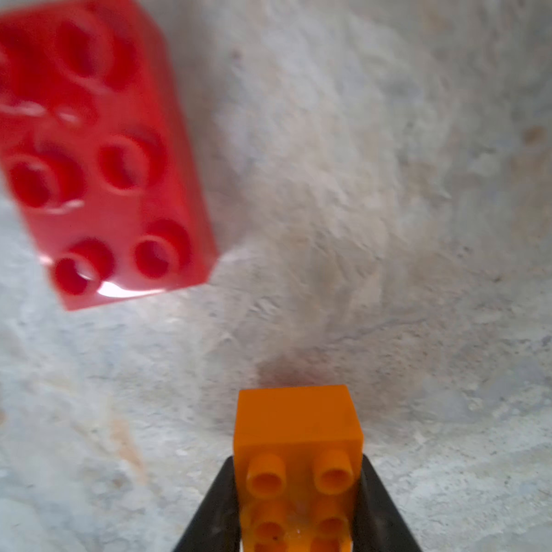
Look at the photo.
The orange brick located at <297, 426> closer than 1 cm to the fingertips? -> No.
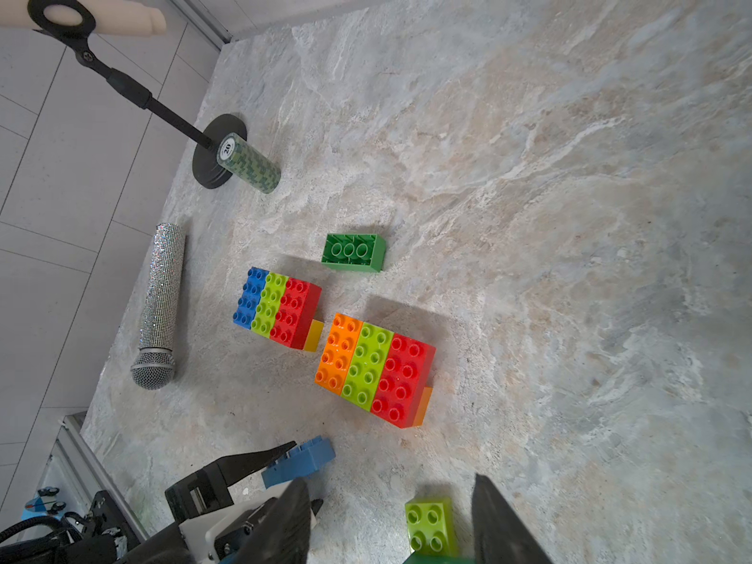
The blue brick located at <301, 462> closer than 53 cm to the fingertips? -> Yes.
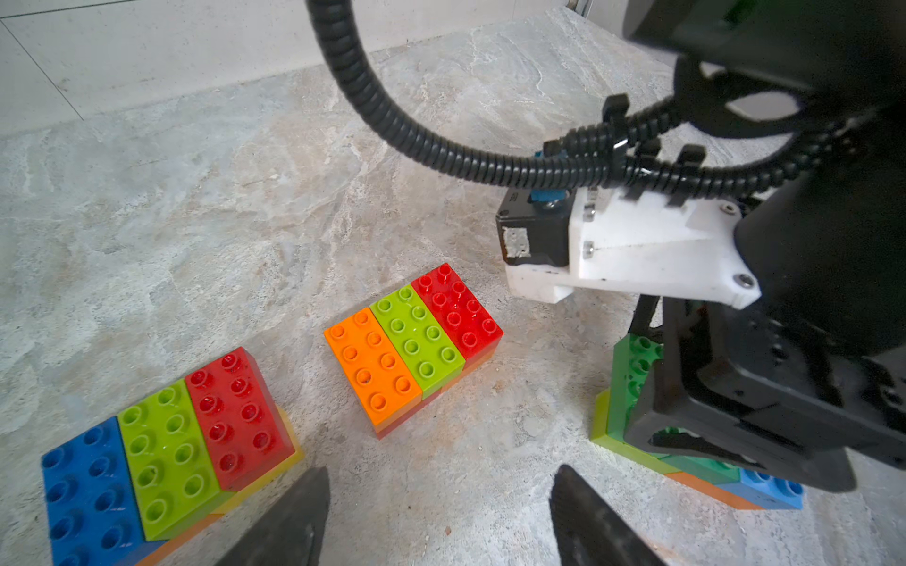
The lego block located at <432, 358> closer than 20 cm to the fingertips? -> Yes.
